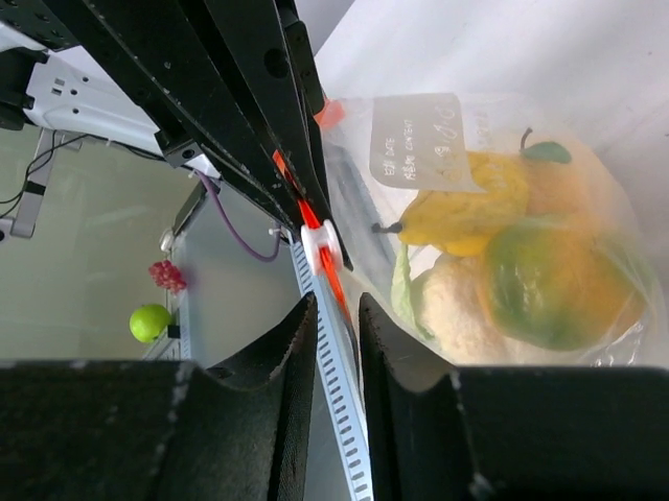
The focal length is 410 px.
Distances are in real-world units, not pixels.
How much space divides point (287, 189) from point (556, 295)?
0.148m

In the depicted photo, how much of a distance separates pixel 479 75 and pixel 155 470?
43.4cm

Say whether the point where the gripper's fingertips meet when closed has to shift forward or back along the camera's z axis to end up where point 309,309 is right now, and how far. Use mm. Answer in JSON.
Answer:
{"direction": "back", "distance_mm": 25}

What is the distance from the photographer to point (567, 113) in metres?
0.319

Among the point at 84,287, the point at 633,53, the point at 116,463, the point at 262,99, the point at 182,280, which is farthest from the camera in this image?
the point at 84,287

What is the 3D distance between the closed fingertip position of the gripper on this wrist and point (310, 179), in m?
0.048

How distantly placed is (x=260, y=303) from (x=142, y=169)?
900mm

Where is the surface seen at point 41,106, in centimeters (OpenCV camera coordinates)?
(-28.5, -14.1, 38.7)

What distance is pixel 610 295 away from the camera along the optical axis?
0.210 m

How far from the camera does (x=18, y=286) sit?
1097 millimetres

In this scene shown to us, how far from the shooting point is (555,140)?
0.315 m

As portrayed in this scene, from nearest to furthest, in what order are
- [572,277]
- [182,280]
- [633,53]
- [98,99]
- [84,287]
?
[572,277]
[633,53]
[98,99]
[182,280]
[84,287]

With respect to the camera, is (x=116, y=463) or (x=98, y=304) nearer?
(x=116, y=463)

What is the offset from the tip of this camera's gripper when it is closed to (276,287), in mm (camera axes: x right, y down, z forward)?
(-86, 30, 420)

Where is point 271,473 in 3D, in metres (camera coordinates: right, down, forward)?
(-0.012, 0.037, 0.069)

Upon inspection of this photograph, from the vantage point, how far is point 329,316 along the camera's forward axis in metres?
0.473

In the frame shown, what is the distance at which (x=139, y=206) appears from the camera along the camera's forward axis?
1257 mm

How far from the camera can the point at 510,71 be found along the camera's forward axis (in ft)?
1.203

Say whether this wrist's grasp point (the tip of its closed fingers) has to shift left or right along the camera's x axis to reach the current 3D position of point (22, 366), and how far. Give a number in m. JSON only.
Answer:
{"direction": "left", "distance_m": 0.027}

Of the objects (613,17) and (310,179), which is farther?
(613,17)

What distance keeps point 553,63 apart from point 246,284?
48.4cm

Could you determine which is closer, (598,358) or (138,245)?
(598,358)

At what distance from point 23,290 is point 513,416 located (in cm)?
138.7

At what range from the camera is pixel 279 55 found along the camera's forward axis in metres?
0.140

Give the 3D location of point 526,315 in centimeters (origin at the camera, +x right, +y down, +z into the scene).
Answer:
(9.8, 3.2, 21.3)

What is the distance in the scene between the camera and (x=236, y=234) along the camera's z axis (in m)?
0.670

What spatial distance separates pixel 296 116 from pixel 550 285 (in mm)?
154
